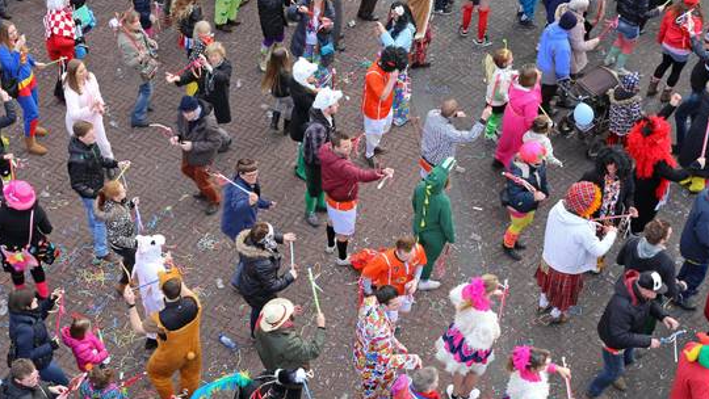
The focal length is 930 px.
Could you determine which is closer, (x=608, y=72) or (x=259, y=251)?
(x=259, y=251)

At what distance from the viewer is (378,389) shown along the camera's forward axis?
30.7 feet

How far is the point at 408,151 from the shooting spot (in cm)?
1291

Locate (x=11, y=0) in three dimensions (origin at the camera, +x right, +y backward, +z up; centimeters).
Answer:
(-578, -1531, 335)

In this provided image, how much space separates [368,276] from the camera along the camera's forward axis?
30.7 feet

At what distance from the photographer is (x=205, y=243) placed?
1138 centimetres

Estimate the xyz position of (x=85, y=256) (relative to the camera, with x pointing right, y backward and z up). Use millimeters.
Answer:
(-3252, -11163, -694)

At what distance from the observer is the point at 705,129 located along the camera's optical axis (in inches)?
455

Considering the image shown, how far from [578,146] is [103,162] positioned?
21.2 feet

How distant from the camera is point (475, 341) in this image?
890 centimetres

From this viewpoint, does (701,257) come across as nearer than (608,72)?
Yes

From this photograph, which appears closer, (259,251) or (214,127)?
(259,251)

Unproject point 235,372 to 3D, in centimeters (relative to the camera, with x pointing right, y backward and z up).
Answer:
(-127, -992, -184)

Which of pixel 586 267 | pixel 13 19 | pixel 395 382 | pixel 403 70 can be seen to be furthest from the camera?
pixel 13 19

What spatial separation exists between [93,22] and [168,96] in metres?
1.77

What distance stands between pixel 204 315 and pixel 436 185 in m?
3.06

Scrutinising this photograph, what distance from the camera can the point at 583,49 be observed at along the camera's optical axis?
1292 centimetres

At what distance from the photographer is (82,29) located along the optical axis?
13368mm

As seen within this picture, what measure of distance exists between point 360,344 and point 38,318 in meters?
3.07

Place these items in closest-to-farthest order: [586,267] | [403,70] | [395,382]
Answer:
[395,382] → [586,267] → [403,70]

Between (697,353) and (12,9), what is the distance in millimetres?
11796

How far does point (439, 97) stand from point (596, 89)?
2.32 m

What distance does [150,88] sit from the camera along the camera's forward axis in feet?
41.9
